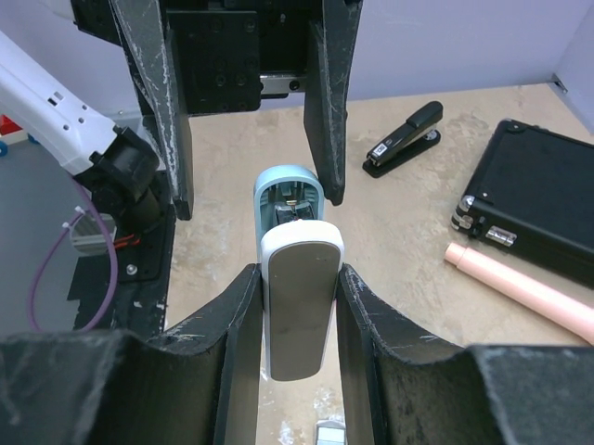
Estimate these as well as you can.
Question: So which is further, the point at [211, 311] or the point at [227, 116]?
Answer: The point at [227, 116].

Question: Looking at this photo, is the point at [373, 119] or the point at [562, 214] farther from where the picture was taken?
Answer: The point at [373, 119].

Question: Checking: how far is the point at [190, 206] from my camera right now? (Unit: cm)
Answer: About 14 cm.

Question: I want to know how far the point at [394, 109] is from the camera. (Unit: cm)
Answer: About 68 cm.

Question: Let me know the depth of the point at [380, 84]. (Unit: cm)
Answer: About 71 cm.

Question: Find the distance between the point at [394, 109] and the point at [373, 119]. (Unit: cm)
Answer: About 5 cm.

